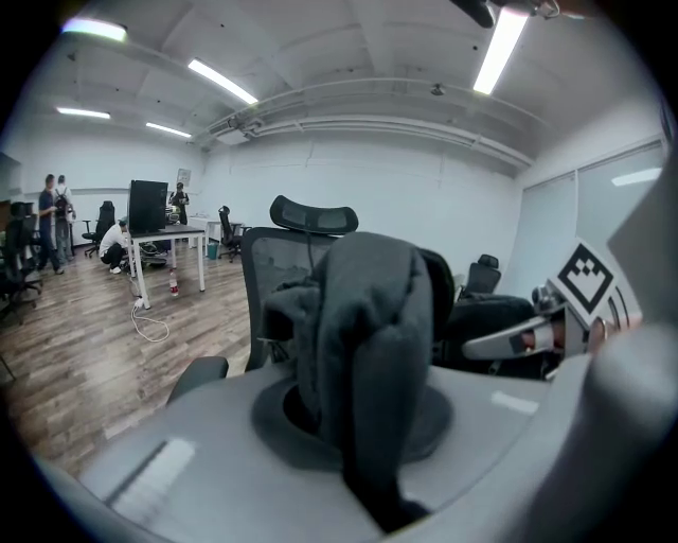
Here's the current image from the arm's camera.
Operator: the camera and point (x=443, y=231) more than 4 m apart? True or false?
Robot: false
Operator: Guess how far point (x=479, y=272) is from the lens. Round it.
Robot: about 2.1 m
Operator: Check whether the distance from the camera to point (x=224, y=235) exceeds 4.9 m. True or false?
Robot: false
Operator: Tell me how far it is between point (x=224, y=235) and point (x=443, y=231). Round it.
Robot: about 4.0 m
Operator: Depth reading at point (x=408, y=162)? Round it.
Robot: about 2.3 m
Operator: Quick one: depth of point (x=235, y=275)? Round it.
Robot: about 2.3 m
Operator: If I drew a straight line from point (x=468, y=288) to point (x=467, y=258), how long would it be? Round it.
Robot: about 0.5 m
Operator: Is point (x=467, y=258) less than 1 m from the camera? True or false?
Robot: false
